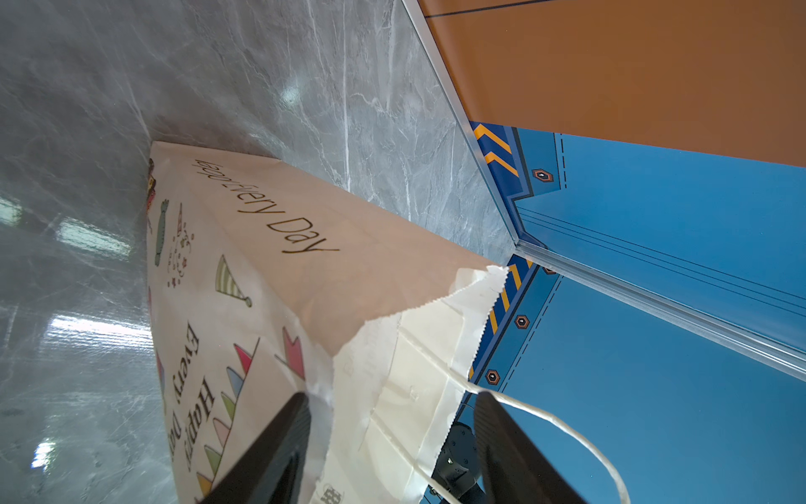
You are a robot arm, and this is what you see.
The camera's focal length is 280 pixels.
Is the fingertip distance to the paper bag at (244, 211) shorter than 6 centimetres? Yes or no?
No
